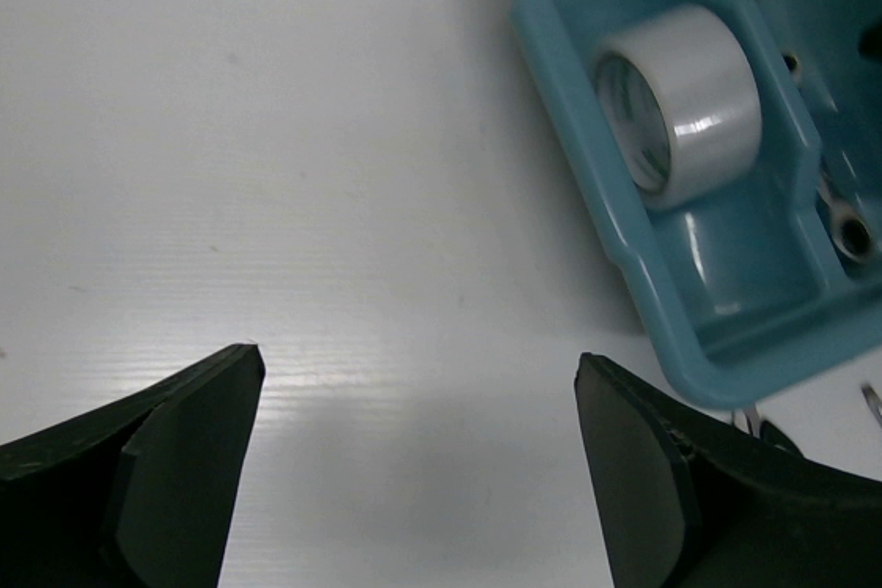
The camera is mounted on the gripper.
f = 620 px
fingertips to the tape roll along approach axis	180 mm
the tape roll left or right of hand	Right
